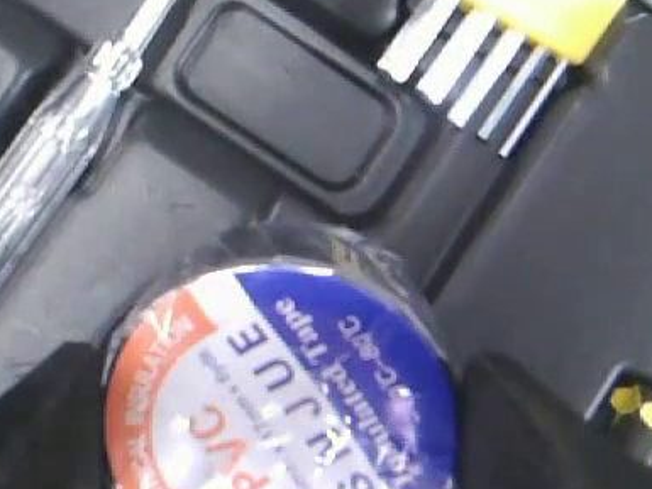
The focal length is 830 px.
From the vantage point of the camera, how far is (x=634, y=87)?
16.0 cm

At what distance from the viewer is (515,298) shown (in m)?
0.156

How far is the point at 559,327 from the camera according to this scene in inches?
6.18

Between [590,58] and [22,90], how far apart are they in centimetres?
10.5

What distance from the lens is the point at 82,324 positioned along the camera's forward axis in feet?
0.477

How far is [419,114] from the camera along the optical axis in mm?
164

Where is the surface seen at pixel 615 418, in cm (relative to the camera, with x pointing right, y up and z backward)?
(5.3, -3.2, -16.2)

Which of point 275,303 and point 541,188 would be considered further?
point 541,188

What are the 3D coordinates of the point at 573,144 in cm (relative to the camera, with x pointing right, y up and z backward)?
(4.5, 1.9, -15.9)

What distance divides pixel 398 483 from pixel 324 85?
88 mm

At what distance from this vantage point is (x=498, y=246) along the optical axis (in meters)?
0.157

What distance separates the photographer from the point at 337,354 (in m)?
0.115

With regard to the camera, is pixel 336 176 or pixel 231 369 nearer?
pixel 231 369

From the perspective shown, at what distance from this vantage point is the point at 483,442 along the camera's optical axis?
0.101 m

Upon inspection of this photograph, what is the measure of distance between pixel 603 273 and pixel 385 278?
58 millimetres

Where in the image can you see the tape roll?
(285, 425)

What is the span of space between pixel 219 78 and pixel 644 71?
0.262ft

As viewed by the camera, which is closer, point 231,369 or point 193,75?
point 231,369
